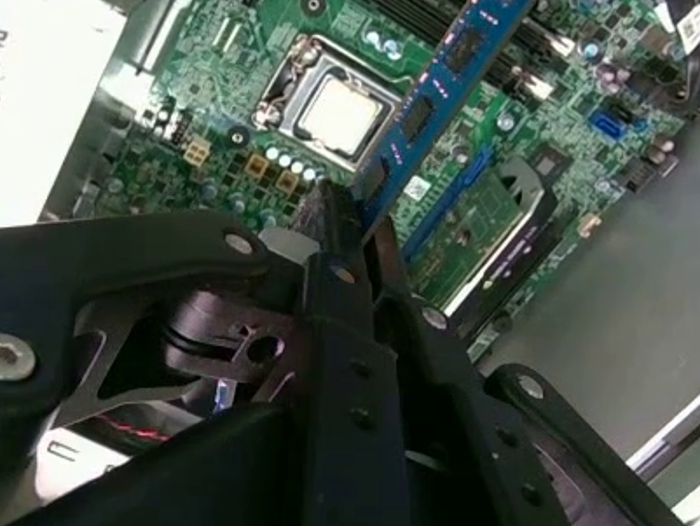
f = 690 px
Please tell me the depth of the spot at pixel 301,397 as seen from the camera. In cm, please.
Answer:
9.0 centimetres.
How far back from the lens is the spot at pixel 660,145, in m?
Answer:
0.362 metres.
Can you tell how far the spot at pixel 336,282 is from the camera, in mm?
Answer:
129 millimetres.
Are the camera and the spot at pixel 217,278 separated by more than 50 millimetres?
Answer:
Yes.
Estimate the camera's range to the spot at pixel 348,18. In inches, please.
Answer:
12.9 inches.
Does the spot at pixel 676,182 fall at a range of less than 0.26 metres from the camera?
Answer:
No.
